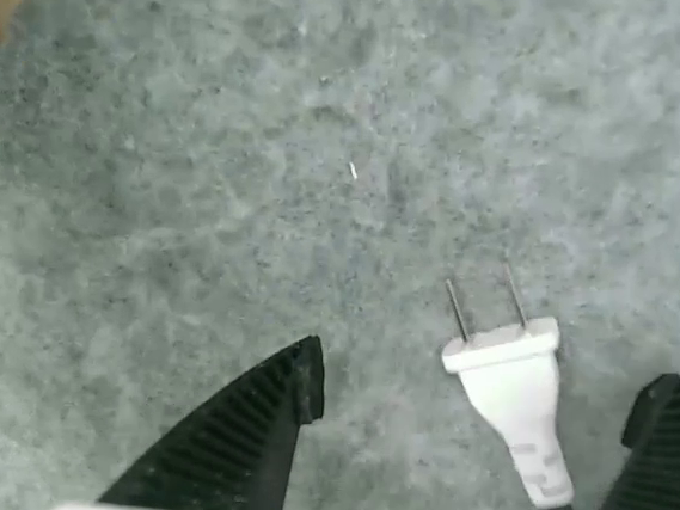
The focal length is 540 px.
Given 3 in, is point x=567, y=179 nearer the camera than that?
nope

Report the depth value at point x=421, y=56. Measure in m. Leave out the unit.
0.118

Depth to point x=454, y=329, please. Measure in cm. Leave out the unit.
13.3

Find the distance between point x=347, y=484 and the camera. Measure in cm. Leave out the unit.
15.4

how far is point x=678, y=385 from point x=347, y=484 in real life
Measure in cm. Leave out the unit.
9.0

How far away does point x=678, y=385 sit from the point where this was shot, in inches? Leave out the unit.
4.1

